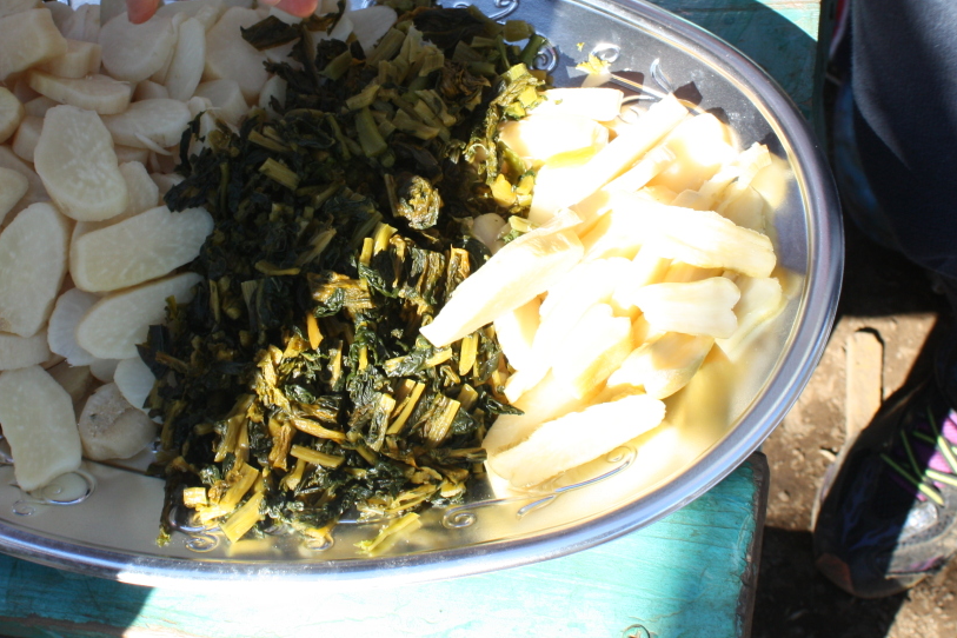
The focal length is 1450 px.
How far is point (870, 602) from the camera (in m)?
0.828
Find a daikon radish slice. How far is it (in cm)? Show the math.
Location: (576, 439)
Endpoints: (493, 474), (663, 404)
Apparent size = √((663 − 493)² + (474 − 404)²) = 184 px
Physical size ≈ 6.8 cm
Depth = focal length × physical size ÷ apparent size = 1450 × 6.8 ÷ 184 = 53.6 cm
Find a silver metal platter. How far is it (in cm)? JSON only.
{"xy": [462, 529], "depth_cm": 54.1}
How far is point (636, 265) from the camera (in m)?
0.554
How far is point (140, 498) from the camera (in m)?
0.565
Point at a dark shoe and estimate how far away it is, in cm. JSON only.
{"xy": [929, 479], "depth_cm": 79.9}
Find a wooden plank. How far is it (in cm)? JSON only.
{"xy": [332, 626], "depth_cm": 60.1}
